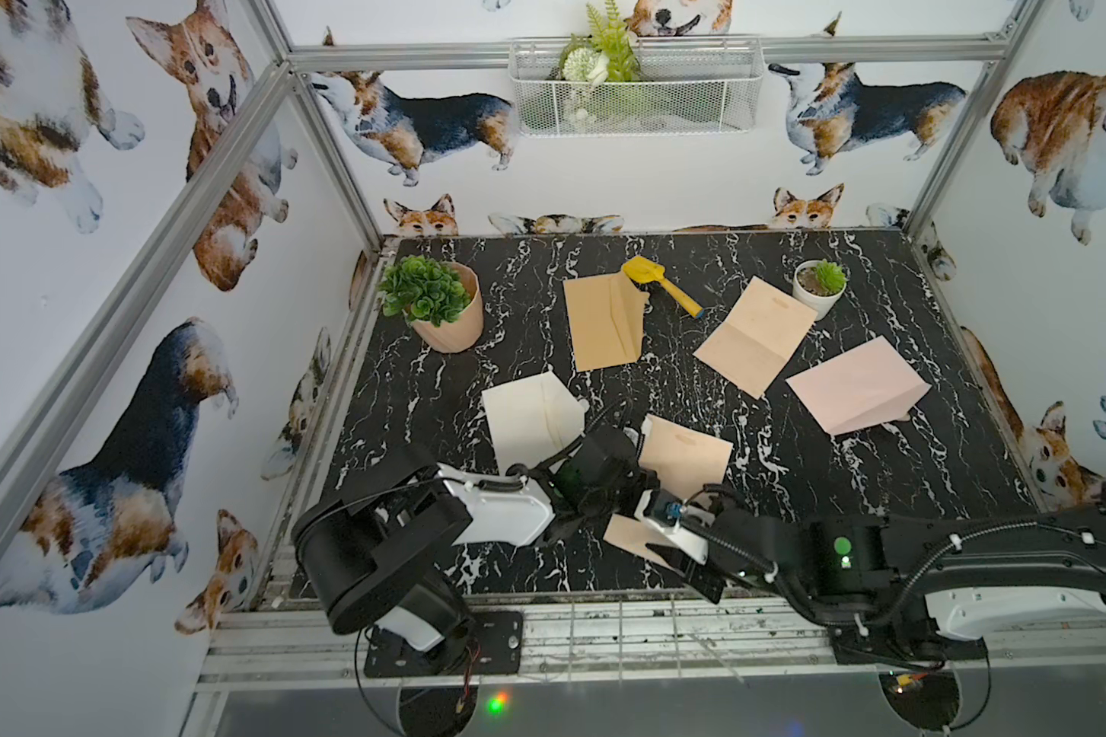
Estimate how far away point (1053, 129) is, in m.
0.892
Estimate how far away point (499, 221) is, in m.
1.252
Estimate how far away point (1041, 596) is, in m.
0.543
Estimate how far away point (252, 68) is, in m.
0.876
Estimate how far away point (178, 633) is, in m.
0.700
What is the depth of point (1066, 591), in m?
0.525
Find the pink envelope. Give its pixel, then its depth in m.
(871, 384), 1.012 m
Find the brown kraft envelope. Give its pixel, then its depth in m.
(607, 312), 1.105 m
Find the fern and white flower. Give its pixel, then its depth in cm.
(596, 59), 83.4 cm
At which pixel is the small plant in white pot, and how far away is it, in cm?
(821, 282), 102.7 cm
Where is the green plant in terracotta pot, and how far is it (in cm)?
(444, 301), 92.9 cm
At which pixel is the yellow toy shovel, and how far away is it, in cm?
(645, 271), 115.1 cm
